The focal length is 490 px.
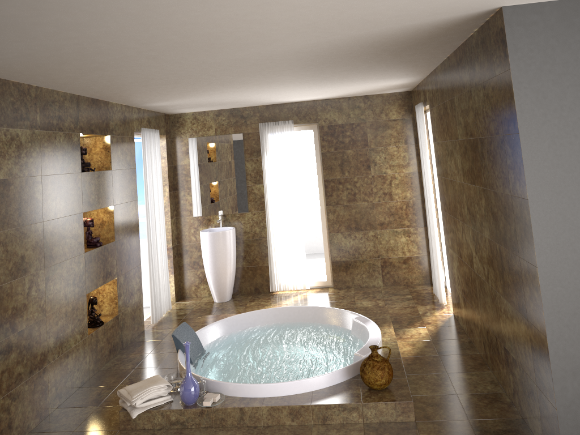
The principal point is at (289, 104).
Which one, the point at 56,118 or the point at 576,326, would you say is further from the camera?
the point at 56,118

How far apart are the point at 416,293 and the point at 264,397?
3050 millimetres

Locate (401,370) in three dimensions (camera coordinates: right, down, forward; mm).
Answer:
(831, 1971, 3637)

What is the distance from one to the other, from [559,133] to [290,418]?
249 cm

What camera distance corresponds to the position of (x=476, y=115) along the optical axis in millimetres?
3478

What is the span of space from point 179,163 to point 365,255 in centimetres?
280

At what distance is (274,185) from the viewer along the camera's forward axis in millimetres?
6564

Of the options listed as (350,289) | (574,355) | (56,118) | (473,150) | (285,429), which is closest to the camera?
(574,355)

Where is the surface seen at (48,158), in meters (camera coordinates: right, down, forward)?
(-1.96, 0.43, 3.97)

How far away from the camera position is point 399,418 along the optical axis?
3.18 m

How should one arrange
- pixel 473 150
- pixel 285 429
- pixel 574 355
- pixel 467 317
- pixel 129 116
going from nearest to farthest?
pixel 574 355
pixel 285 429
pixel 473 150
pixel 467 317
pixel 129 116

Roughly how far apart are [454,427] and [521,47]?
2373mm

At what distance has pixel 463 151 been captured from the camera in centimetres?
398

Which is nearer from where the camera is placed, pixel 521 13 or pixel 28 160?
pixel 521 13

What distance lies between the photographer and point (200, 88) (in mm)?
4742

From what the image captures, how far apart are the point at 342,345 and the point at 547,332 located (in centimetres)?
217

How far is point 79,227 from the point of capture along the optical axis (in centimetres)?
433

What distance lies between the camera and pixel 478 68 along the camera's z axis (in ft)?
10.9

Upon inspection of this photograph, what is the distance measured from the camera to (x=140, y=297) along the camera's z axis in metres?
5.39

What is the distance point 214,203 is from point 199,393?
3348mm

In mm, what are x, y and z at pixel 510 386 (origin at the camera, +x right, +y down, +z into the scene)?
(1486, 1902, 3306)

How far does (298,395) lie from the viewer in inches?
133
